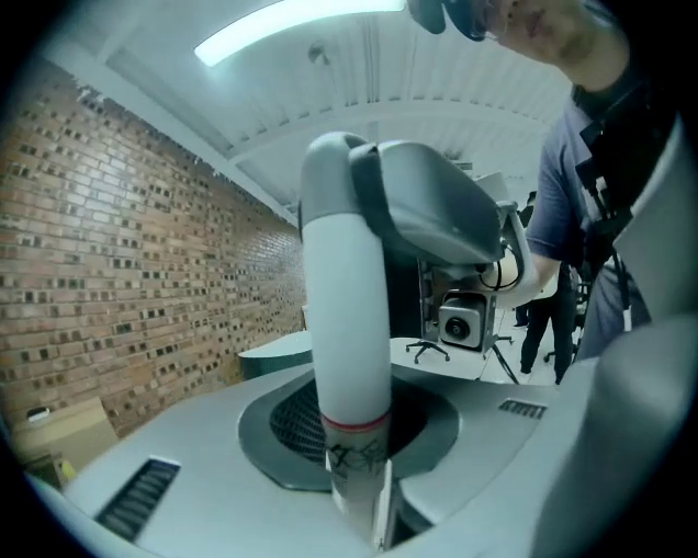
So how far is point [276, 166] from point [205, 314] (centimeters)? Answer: 206 cm
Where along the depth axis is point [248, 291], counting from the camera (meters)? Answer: 1.60 m
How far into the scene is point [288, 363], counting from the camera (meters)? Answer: 1.20 m
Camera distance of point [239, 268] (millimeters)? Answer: 1514 mm
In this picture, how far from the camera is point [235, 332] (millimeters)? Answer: 1311 mm
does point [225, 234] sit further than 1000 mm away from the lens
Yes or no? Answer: yes
